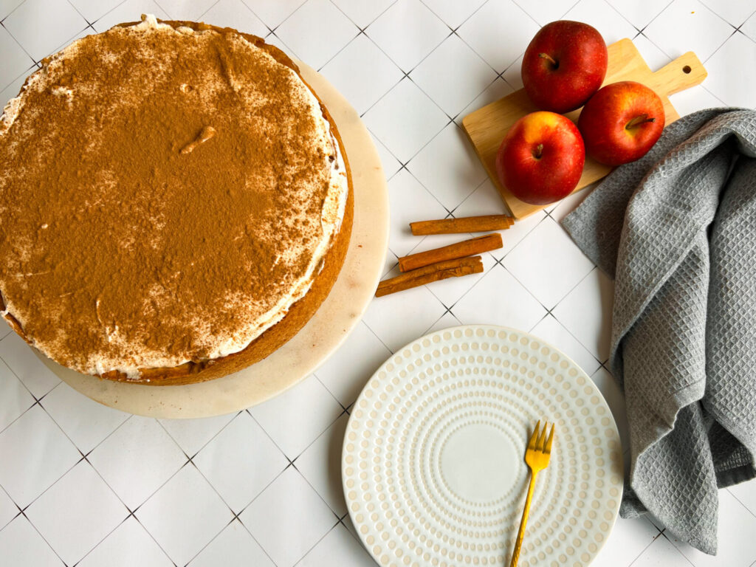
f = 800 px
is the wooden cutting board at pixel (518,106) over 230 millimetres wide No
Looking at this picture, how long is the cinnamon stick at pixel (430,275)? ~8.2 centimetres
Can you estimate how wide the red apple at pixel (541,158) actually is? ~6.7 centimetres
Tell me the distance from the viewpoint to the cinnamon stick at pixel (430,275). ~58.9 centimetres
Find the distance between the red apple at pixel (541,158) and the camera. ~56.2 centimetres
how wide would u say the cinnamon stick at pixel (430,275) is ~1.2 centimetres
